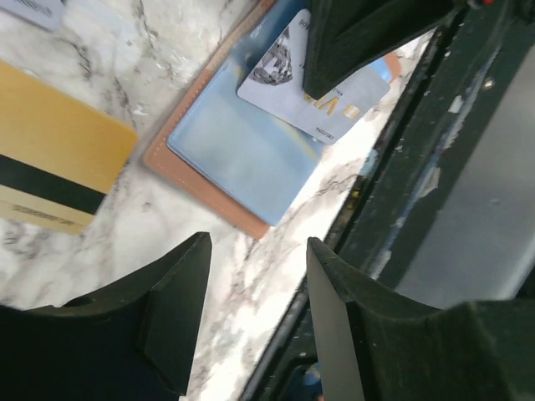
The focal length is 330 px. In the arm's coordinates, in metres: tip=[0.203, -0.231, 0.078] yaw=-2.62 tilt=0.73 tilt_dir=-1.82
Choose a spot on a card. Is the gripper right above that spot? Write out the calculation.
Card: pixel (272, 87)
Going straight down, the gripper lands at: (207, 205)
Offset right in the image ≈ 0.038 m
Offset up in the image ≈ 0.066 m
Image right, in the arm's axes = (cos(yaw), sin(yaw)) = (cos(-2.62), sin(-2.62)) = (-0.867, -0.498)
Image up, in the arm's axes = (-sin(yaw), cos(yaw)) = (0.498, -0.867)
Move = offset right × image right + offset up × image up = 0.038 × (-0.867, -0.498) + 0.066 × (0.498, -0.867) = (0.000, -0.076) m
New position = tip + move = (0.203, -0.231) + (0.000, -0.076) = (0.203, -0.307) m
Distance to move = √(0.000² + (-0.076)²) = 0.076 m
Lined up (within 0.02 m)? 0.076 ≥ 0.02, so no
